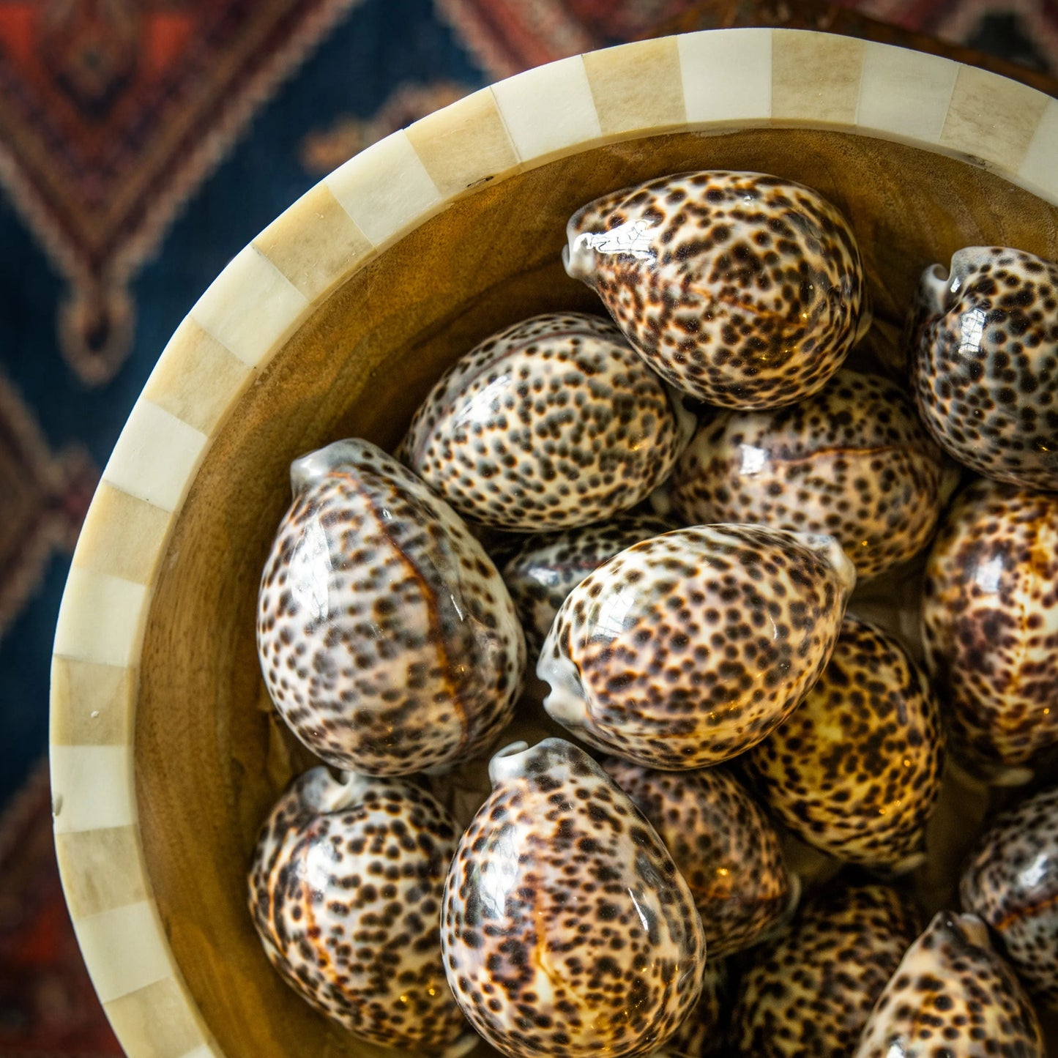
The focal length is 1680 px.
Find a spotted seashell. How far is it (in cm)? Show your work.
Location: (384, 621)
Edges: (327, 446), (435, 767)
Apparent size = sqrt((435 - 327)^2 + (767 - 446)^2) = 339 px
Physical size ≈ 7.7 cm
Distance from the camera = focal length * physical size / apparent size = 1680 * 7.7 / 339 = 38.2 cm
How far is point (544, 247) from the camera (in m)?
0.412
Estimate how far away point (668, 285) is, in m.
0.377
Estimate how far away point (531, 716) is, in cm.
42.7
